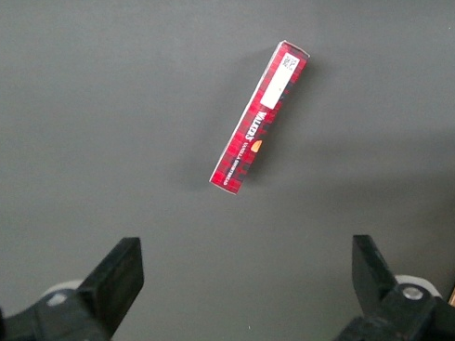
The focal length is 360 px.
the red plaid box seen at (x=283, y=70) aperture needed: 1.5 inches
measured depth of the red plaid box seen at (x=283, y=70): 18.2 inches
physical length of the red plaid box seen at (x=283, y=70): 8.4 inches
